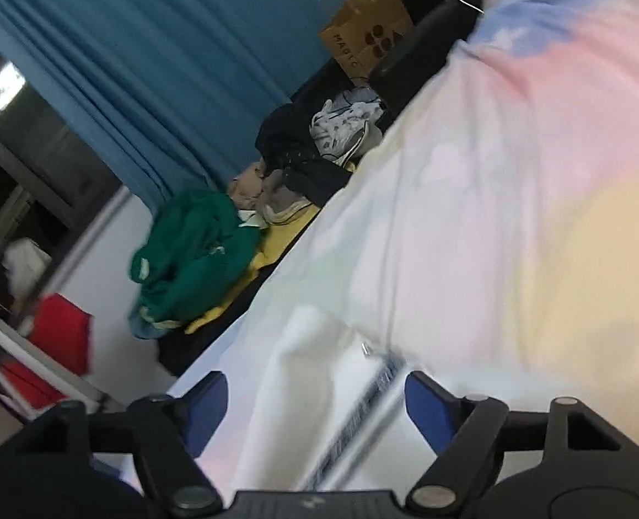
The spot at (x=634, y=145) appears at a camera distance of 22.8 centimetres.
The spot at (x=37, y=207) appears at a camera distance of 136.1 centimetres.
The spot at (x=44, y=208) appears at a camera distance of 136.9 centimetres.
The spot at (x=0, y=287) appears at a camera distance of 164.5 centimetres.
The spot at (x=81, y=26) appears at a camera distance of 106.4 centimetres.
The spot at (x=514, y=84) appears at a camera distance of 37.1 centimetres.
